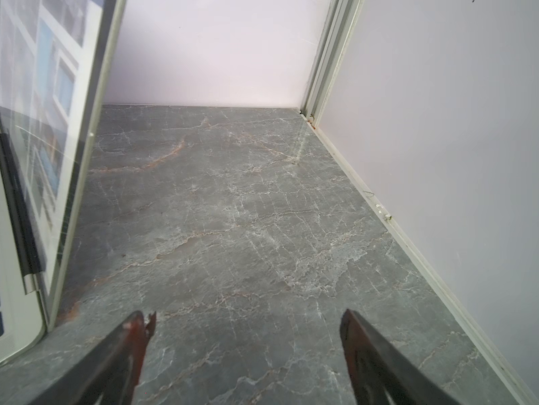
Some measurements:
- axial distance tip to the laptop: 15.3 centimetres.
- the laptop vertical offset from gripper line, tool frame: 1.1 centimetres up.
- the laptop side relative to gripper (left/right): Left.
